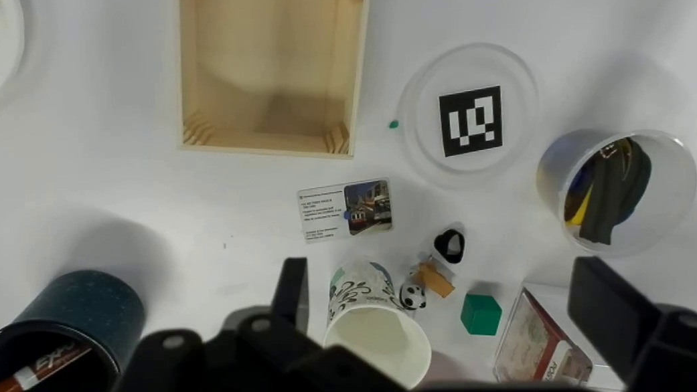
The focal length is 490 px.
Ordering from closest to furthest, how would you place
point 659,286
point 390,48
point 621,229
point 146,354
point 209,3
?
point 146,354 → point 209,3 → point 390,48 → point 621,229 → point 659,286

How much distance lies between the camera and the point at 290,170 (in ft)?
1.455

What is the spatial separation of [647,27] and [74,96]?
487 millimetres

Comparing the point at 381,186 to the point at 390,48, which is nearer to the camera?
the point at 390,48

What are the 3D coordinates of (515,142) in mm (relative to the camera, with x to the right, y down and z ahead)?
(153, -49, 453)

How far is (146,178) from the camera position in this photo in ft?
1.422

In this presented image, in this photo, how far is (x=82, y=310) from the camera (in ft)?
1.306

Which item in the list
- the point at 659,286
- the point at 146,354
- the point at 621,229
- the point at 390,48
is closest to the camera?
the point at 146,354

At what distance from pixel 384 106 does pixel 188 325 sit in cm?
28.8

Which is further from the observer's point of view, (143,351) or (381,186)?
(381,186)

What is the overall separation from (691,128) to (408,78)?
0.908 ft

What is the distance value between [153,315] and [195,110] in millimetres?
214

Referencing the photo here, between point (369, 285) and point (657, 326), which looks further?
point (369, 285)

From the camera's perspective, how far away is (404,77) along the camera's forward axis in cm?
42.4

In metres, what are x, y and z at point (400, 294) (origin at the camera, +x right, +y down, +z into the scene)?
(0.052, 0.099, 0.490)

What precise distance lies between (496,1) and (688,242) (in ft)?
1.075

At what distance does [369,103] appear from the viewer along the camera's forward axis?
42.9 cm

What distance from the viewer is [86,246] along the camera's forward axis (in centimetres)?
44.9

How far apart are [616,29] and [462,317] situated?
0.304m

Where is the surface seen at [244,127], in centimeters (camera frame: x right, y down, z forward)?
(-8.9, -5.9, 42.2)

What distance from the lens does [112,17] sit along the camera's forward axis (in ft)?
1.270

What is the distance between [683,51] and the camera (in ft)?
1.436

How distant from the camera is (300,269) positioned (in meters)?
0.145
